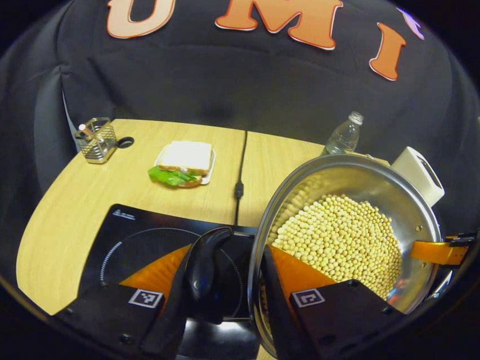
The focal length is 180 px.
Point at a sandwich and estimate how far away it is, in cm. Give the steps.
Pixel: (179, 170)
Edge pixels: (157, 160), (209, 166)
Span in pixels = sqrt((209 - 157)^2 + (166 - 160)^2) = 52 px
Real span: about 11.5 cm
Depth = focal length * real span / span in pixels = 180 * 11.5 / 52 = 39.8 cm
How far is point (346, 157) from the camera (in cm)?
17.7
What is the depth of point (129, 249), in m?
0.212
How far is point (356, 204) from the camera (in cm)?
19.7
